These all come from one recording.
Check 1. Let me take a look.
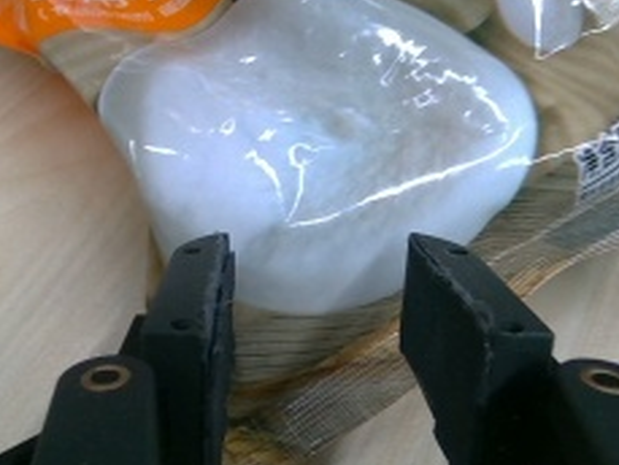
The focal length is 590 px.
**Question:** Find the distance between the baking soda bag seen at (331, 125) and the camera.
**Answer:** 4.9 inches

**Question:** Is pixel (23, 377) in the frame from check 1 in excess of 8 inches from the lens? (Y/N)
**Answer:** N

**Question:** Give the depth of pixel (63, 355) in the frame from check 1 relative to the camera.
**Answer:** 5.0 inches

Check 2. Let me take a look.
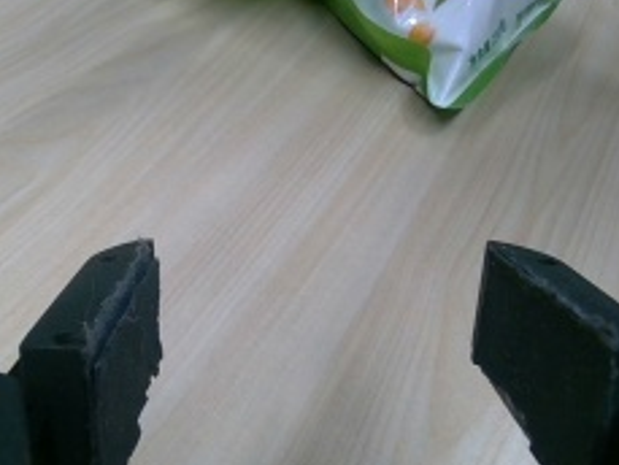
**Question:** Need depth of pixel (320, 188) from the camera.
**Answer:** 8.7 inches

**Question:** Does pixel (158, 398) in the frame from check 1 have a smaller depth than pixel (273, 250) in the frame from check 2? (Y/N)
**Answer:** Y

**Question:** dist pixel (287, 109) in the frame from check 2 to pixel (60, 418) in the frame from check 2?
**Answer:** 7.8 inches

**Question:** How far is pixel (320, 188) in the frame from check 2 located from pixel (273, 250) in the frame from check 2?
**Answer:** 1.4 inches

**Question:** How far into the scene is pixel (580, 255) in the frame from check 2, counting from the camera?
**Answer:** 8.4 inches

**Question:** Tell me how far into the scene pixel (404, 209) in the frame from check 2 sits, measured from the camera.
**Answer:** 8.6 inches

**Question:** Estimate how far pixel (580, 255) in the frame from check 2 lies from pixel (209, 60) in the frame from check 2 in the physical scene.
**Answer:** 6.8 inches

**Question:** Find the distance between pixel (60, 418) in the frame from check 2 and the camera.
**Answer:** 2.6 inches

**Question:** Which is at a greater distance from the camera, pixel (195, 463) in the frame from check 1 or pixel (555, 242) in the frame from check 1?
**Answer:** Pixel (555, 242) in the frame from check 1

